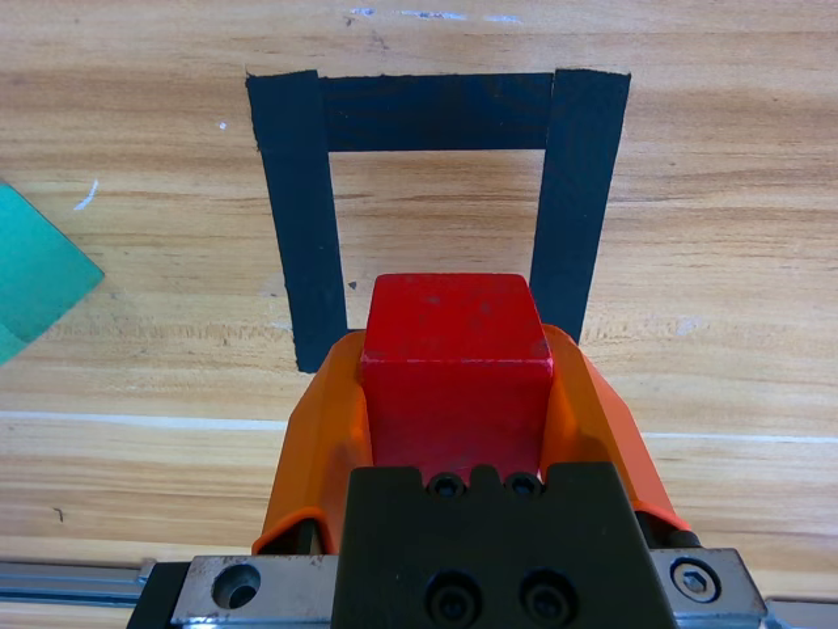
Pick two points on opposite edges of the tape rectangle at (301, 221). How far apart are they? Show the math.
Actual span: about 2.0 cm
Edges: (275, 226), (336, 216)
Span in pixels = sqrt((336 - 275)^2 + (226 - 216)^2) = 62 px
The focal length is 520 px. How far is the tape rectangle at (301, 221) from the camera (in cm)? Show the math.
Depth = focal length * actual span / span in pixels = 520 * 2.0 / 62 = 16.8 cm
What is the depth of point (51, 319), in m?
0.152
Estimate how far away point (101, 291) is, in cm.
18.1
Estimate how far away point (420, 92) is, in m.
0.139
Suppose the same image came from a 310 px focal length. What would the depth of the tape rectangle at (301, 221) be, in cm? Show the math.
Depth = focal length * actual span / span in pixels = 310 * 2.0 / 62 = 10.0 cm
